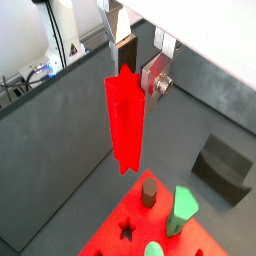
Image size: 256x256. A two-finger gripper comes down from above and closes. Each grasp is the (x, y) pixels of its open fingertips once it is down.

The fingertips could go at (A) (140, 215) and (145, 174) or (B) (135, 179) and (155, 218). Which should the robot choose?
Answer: A

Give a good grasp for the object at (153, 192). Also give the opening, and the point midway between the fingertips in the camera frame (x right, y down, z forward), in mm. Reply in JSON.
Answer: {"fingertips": [[139, 190], [158, 200]], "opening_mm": 45, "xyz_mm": [53, 110, 346]}

